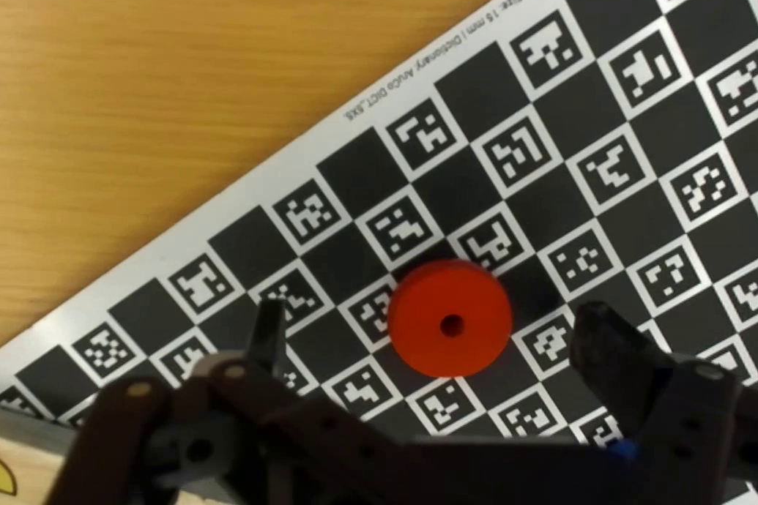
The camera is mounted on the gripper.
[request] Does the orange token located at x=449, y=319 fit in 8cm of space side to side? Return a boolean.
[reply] true
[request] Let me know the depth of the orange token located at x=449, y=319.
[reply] The depth is 16.3cm.
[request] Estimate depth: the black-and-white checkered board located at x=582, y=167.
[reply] I'd estimate 15.6cm.
